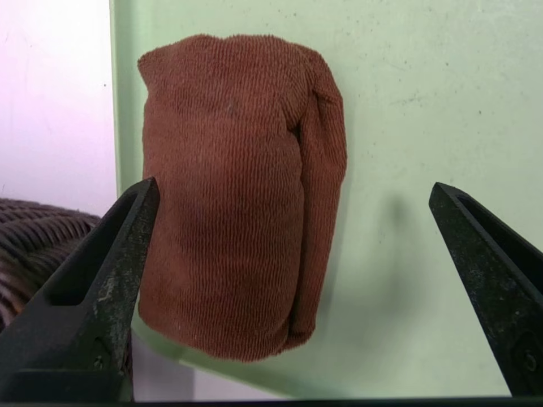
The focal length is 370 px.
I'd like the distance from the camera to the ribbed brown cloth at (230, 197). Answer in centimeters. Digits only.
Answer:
13
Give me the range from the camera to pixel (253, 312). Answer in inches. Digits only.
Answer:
6
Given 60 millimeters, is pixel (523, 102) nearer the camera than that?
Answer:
No
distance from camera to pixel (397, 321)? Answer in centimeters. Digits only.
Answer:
18
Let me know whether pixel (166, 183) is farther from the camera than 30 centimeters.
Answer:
No
